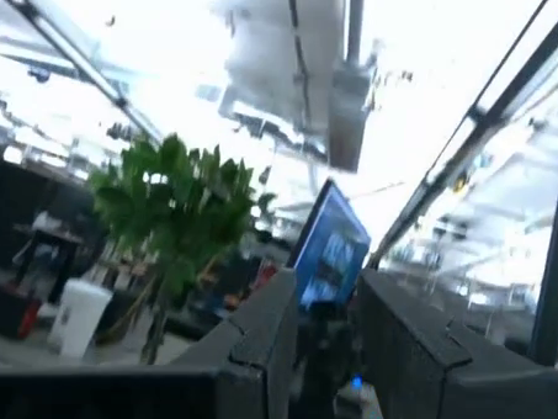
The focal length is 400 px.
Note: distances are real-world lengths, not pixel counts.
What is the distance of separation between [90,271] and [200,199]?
5.11 m

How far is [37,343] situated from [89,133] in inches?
95.73

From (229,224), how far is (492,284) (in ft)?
15.31

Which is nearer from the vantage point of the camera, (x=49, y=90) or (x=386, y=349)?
(x=386, y=349)

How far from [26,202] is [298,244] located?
16.403 feet

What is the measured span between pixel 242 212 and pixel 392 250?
168.60 inches

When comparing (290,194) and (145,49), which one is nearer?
(145,49)

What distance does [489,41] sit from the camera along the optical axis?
98.27 inches

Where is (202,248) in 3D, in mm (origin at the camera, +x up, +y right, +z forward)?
(-48, -95, 499)

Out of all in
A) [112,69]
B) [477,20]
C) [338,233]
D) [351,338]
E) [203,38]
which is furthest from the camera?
[112,69]

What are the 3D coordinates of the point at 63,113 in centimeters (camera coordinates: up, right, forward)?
(112.7, -254.6, 478.7)

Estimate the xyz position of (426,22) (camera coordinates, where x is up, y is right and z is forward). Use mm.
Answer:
(1192, 945, 2524)

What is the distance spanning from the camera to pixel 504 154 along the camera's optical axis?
3505 millimetres

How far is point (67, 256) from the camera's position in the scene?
4.96 m

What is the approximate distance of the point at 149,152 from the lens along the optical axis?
490mm

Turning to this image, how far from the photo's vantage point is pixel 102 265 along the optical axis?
5.07 m

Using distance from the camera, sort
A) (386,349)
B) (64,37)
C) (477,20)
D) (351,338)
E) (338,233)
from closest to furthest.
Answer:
(386,349), (351,338), (338,233), (477,20), (64,37)

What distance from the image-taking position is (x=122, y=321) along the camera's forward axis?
14.947ft

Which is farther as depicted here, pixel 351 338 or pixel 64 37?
pixel 64 37

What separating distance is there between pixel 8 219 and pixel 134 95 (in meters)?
2.39

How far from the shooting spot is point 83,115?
4.82 meters

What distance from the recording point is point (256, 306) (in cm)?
8.1

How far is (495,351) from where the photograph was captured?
0.200 ft
